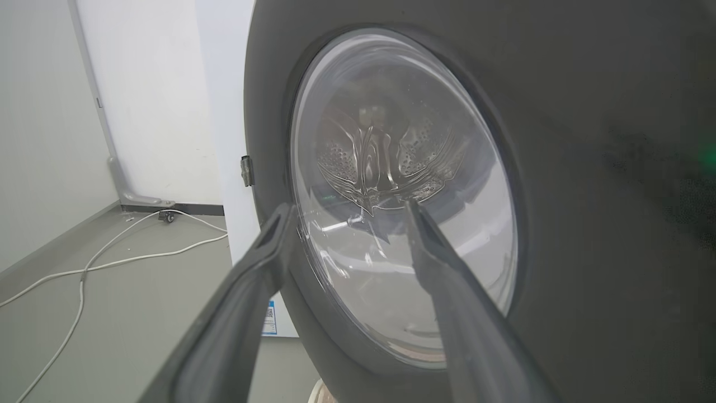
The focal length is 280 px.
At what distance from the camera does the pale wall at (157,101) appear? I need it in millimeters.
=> 966 mm
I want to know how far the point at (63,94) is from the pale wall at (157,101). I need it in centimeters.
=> 27.3 cm
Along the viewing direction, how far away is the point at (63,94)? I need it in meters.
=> 0.842 m
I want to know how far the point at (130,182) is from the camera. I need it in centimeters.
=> 110.5 cm
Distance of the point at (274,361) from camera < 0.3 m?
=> no
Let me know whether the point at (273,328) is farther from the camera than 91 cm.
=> no
